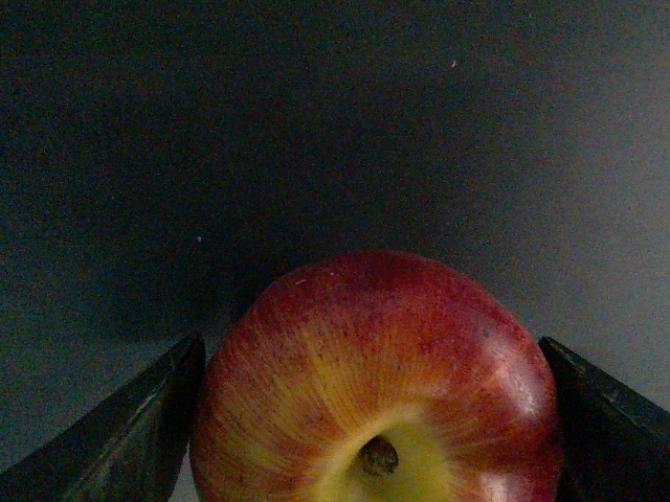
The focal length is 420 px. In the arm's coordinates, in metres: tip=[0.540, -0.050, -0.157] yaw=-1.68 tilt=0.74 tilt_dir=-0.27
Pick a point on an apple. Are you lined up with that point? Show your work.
Apple: at (377, 356)
Spot straight below the gripper: (367, 349)
Error right in the image ≈ -0.005 m (as if seen from straight overhead; perspective puts the point's pixel right of the landing spot)
Error up in the image ≈ -0.001 m
Image right, in the arm's axes = (cos(yaw), sin(yaw)) = (cos(-1.68), sin(-1.68)) = (-0.109, -0.994)
Image up, in the arm's axes = (-sin(yaw), cos(yaw)) = (0.994, -0.109)
Move = error right × image right + error up × image up = -0.005 × (-0.109, -0.994) + (-0.001) × (0.994, -0.109) = (0.000, 0.005) m
Target = tip + move = (0.540, -0.050) + (0.000, 0.005) = (0.540, -0.045) m
Length of the move = √(0.000² + 0.005²) = 0.005 m
Lined up (within 0.02 m)? 0.005 < 0.02, so yes
